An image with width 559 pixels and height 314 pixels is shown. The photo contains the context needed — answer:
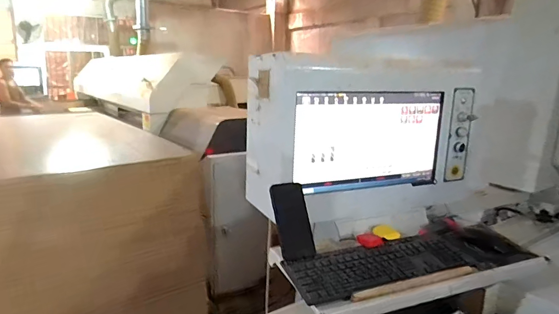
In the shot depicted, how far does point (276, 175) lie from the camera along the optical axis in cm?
96.7

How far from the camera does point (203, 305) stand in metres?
2.27

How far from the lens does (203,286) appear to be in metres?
2.28

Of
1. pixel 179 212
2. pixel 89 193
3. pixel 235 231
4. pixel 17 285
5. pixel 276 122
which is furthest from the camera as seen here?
pixel 235 231

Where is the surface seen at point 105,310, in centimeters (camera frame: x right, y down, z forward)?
(-93.4, 82.1, 200.2)

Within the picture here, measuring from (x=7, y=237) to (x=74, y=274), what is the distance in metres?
0.39

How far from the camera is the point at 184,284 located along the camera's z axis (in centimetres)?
223.0

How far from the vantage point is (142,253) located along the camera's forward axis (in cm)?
215.0

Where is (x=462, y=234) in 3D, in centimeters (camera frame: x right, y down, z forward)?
(51.2, 21.5, 112.5)

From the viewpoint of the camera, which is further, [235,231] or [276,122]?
[235,231]

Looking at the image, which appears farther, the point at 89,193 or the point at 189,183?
the point at 189,183

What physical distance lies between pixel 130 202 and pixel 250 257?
0.99 meters

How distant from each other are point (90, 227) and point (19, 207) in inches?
14.29

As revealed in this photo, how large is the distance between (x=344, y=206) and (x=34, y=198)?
157.6 cm

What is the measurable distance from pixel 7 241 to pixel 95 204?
0.43 metres

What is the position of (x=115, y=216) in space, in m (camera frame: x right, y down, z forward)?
(-0.920, 0.331, 2.081)

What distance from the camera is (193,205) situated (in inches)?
88.59

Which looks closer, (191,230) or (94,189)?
(94,189)

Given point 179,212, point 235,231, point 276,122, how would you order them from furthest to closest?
1. point 235,231
2. point 179,212
3. point 276,122

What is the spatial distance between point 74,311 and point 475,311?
1826mm

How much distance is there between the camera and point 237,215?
275.6 centimetres

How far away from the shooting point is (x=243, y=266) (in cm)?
277.7

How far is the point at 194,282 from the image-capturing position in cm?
226.4
